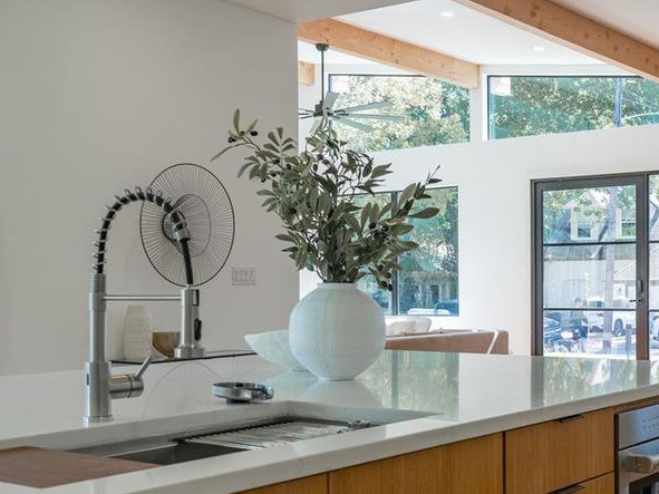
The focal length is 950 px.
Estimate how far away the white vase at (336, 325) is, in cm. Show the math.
Edges: (287, 331), (385, 331)
Real size ≈ 21.8 cm
Size in pixels = 385 − 287 = 98 px
Distance = focal length × real size ÷ size in pixels = 950 × 21.8 ÷ 98 = 211.3 cm
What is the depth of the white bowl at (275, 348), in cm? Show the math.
Edges: (244, 336), (306, 371)
Real size ≈ 17.2 cm
Size in pixels = √((306 − 244)² + (371 − 336)²) = 71 px
Distance = focal length × real size ÷ size in pixels = 950 × 17.2 ÷ 71 = 230.1 cm
